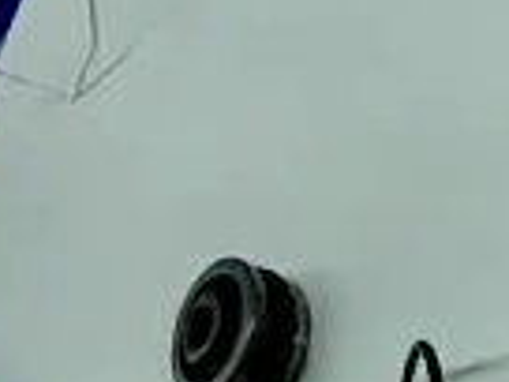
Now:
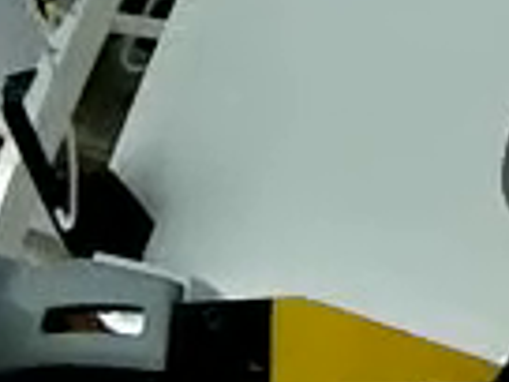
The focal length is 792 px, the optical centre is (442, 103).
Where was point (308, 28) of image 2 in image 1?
[52, 225]
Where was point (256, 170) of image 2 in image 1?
[20, 360]
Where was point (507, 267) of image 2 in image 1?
out of view
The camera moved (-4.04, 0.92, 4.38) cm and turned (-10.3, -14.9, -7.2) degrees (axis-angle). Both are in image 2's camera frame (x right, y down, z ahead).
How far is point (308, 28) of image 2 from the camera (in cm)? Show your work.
Same point in image 1: (52, 225)
Lens distortion: too large to triangulate
Estimated depth ≈ 41.1 cm
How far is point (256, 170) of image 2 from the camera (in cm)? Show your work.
Same point in image 1: (20, 360)
Lens distortion: too large to triangulate
Estimated depth ≈ 37.9 cm
